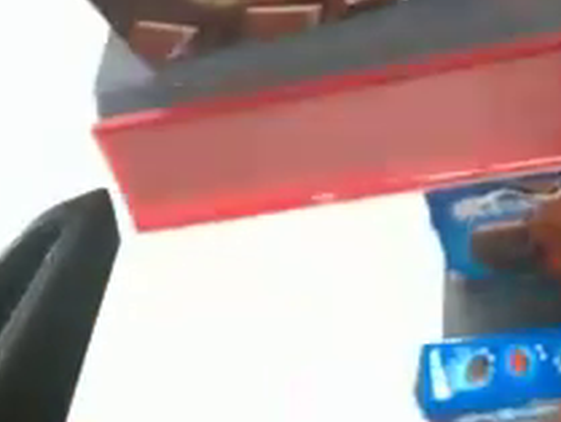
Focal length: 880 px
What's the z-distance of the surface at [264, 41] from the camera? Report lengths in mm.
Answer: That's 281 millimetres.
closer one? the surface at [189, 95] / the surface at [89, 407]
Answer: It looks like the surface at [189, 95] is nearer.
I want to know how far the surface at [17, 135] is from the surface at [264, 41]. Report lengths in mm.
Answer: That's roughly 1413 millimetres.
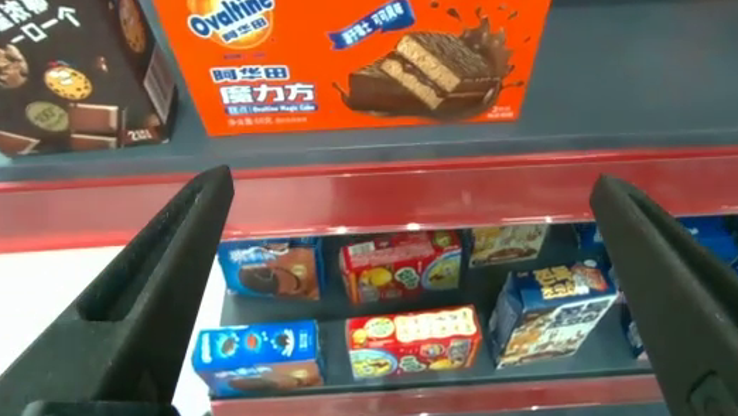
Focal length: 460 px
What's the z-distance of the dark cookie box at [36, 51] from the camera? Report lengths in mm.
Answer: That's 209 millimetres.
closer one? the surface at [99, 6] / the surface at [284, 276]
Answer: It looks like the surface at [99, 6] is nearer.
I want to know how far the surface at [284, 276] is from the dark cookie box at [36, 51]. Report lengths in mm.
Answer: That's roughly 418 millimetres.
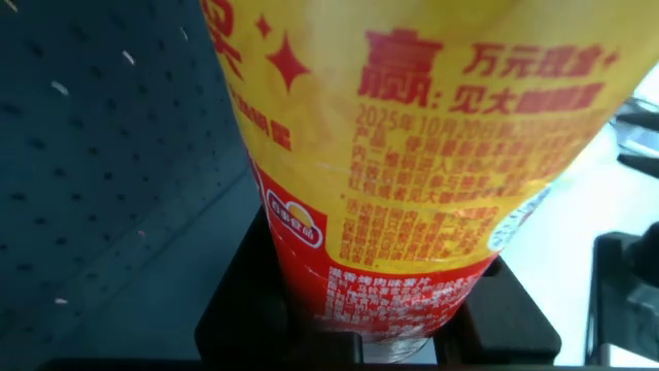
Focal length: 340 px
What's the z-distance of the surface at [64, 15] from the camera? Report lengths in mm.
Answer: That's 186 millimetres.
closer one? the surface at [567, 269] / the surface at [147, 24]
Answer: It looks like the surface at [147, 24] is nearer.
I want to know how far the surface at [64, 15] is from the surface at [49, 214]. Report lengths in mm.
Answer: That's roughly 126 millimetres.
